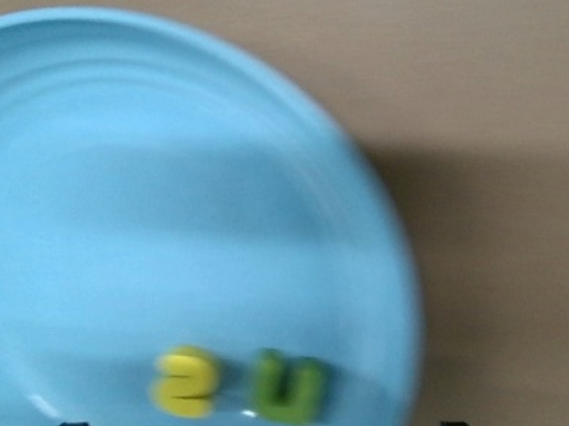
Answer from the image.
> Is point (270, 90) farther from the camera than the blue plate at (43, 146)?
no
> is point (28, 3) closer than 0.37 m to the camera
yes
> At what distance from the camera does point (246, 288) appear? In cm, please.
19.6
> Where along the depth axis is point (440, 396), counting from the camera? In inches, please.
8.0
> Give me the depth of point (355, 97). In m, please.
0.182
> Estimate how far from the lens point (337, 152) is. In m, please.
0.165
